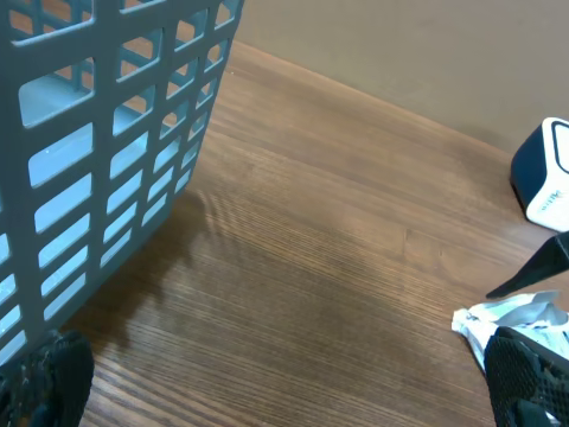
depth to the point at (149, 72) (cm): 14
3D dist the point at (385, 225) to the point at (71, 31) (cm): 32
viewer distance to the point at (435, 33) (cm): 51
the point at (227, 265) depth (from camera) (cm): 29
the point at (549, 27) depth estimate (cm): 47
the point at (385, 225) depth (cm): 37
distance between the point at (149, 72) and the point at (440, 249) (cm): 31
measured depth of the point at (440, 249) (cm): 37
